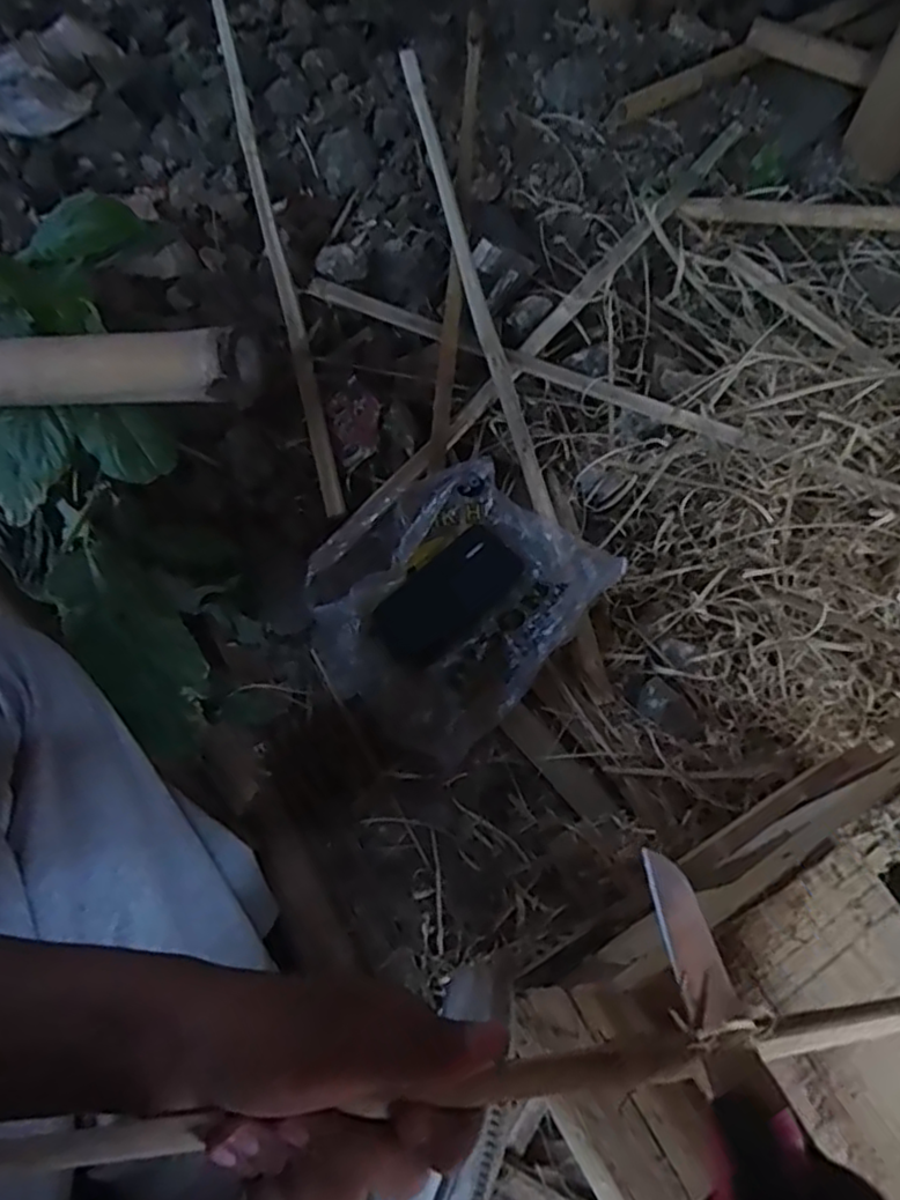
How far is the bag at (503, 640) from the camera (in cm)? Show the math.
Opposite edges: (560, 527), (390, 737)
Physical size ~ 27.9 cm
Size in the image = sqrt((560 - 390)**2 + (737 - 527)**2) = 270 px
Focal length ~ 730 px
Distance = focal length * physical size / size in the image = 730 * 27.9 / 270 = 75.4 cm
